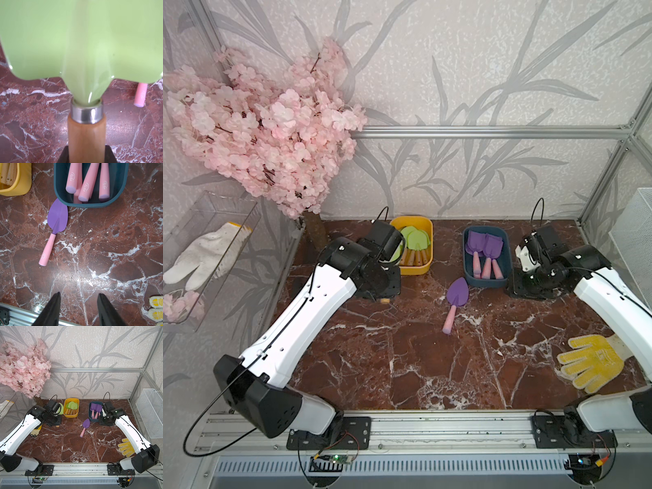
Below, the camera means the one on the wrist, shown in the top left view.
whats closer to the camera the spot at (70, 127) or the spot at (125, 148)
The spot at (70, 127)

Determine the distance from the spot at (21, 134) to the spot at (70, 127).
Around 31.9 cm

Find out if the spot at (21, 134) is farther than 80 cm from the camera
No

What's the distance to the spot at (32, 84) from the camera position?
Around 31.2 cm

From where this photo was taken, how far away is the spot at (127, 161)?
Around 34.3 cm

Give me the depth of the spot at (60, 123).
Around 32.3 cm

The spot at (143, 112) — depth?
Around 33.6 cm

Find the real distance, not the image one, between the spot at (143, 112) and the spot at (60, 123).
Around 24.5 cm

